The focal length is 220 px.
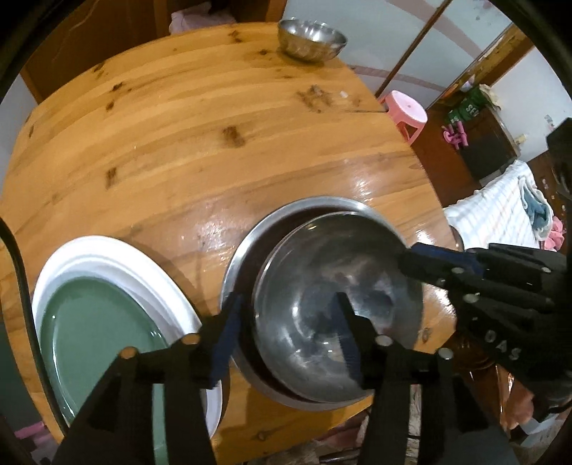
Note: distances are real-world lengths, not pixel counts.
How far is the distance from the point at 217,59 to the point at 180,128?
15.6 cm

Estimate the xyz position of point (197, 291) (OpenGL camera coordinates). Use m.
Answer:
(-0.071, -0.040, -0.168)

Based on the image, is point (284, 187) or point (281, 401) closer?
point (281, 401)

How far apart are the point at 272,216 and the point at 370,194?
13.6 centimetres

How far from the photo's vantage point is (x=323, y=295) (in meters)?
0.129

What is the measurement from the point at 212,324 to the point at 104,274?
129mm

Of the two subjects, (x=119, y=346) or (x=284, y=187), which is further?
(x=284, y=187)

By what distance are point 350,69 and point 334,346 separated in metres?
0.409

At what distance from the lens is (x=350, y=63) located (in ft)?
2.475

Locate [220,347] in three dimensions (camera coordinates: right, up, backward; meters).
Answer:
(-0.026, -0.042, -0.079)

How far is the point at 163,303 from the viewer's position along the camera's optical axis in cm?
14.2

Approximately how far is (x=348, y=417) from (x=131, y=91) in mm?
481

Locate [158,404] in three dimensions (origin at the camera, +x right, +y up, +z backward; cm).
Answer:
(-10.5, -13.5, -12.3)

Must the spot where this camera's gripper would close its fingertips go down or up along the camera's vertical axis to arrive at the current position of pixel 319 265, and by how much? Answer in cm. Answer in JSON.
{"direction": "up", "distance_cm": 2.1}

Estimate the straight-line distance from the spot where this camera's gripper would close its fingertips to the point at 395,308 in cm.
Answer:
7.9

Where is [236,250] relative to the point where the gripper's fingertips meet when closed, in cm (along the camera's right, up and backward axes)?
(-2.9, 3.0, -0.1)

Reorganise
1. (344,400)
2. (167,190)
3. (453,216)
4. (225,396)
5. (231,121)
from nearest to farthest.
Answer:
(344,400) < (225,396) < (167,190) < (231,121) < (453,216)

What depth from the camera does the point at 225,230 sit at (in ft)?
0.602

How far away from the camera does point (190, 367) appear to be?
0.062 meters

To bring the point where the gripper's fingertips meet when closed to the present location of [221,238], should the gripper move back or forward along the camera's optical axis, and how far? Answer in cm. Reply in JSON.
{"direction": "forward", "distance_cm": 5.1}

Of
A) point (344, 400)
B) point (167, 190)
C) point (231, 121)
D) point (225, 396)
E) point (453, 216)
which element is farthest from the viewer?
point (453, 216)

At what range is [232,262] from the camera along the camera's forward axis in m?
0.129

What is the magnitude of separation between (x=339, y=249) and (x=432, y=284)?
0.210 feet

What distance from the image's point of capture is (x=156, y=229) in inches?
6.72

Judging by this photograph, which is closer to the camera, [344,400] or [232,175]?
[344,400]

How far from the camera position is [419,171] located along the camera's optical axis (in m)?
0.253

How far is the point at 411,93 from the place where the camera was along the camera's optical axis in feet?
3.609
